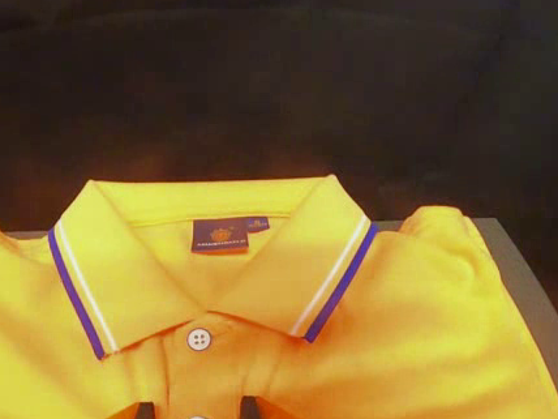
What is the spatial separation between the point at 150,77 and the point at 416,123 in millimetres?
411

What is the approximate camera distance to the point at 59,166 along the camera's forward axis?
0.587m

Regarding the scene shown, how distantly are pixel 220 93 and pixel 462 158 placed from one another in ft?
1.454

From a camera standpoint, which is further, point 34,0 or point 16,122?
point 16,122

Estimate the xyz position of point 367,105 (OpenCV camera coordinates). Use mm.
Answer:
(137, -179, 607)

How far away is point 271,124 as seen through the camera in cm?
60.6

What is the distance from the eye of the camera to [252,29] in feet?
1.629

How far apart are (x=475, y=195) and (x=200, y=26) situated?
0.612 meters

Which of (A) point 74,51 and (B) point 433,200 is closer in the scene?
(A) point 74,51

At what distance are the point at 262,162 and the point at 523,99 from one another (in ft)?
1.620

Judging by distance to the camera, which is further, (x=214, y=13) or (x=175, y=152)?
(x=175, y=152)

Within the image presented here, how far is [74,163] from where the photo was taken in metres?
0.591

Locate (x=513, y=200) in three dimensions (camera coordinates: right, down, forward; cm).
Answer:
(51.2, -3.1, 80.5)

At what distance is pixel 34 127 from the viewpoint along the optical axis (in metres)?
0.529

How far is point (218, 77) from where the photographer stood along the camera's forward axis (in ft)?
1.770

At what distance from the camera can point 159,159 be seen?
0.618 meters

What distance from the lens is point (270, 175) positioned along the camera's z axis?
67.3 cm
